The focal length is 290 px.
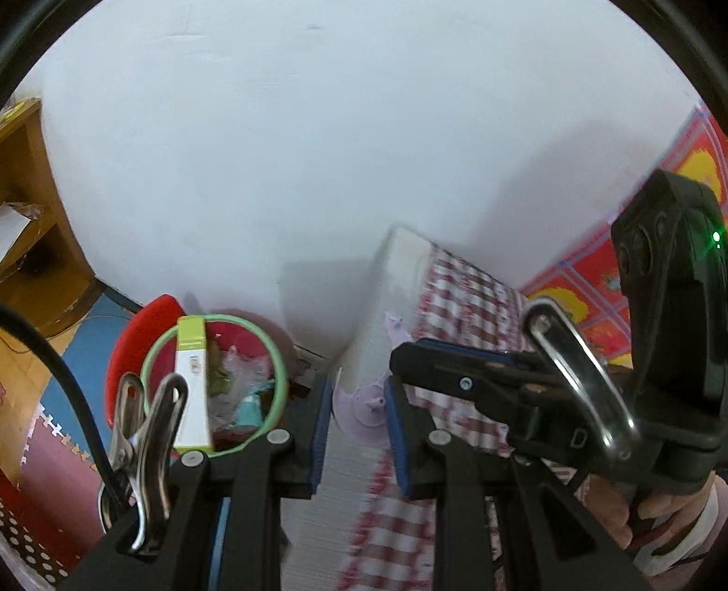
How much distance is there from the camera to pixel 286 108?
0.23 meters

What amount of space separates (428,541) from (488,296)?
245 mm

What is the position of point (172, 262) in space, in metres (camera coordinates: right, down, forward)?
(-0.391, -0.074, 0.483)

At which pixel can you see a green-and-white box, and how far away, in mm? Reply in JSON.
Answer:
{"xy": [193, 387], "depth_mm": 347}

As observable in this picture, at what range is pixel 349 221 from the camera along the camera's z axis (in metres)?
0.33

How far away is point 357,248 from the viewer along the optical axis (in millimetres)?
357

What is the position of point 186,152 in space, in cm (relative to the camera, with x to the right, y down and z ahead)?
(-22.8, -19.1, 28.2)

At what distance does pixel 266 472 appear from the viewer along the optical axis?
59mm

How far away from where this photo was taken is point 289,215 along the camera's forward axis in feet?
1.11

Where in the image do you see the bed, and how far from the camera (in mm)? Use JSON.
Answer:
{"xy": [464, 295], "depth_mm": 276}

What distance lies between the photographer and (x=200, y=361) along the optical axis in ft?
1.26

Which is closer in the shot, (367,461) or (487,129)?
(367,461)

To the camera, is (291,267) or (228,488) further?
(291,267)

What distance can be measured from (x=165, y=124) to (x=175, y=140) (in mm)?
30

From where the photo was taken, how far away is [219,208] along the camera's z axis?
35.0 cm

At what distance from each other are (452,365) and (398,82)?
0.23 m

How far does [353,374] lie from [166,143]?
0.38m

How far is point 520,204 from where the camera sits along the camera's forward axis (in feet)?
0.82

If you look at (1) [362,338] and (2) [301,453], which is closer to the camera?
(2) [301,453]
